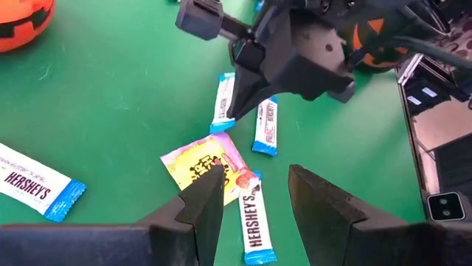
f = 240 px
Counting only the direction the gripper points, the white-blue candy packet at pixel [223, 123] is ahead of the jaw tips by 17 cm.
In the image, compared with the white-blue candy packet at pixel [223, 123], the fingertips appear lower.
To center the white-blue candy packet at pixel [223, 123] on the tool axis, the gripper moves 3 cm left and 3 cm down.
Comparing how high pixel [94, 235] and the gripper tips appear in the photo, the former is lower.
